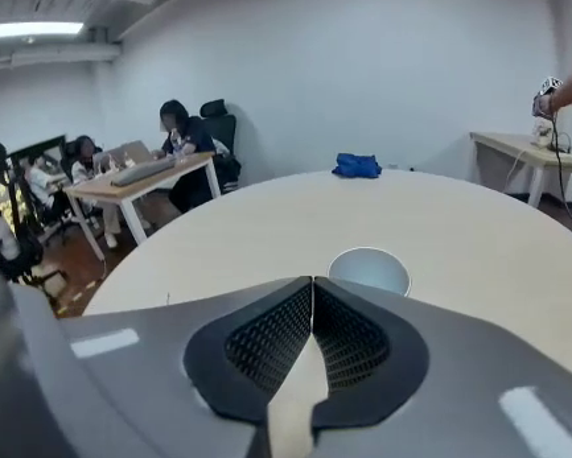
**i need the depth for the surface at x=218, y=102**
The surface at x=218, y=102 sits about 167.1 cm away.

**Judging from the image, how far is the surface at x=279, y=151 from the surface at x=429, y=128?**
Around 136.0 cm, point to point.

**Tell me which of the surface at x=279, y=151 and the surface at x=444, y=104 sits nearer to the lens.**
It's the surface at x=444, y=104.

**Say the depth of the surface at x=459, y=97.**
I'd estimate 95.8 cm.

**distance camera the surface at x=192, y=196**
I'd say 159.1 cm.

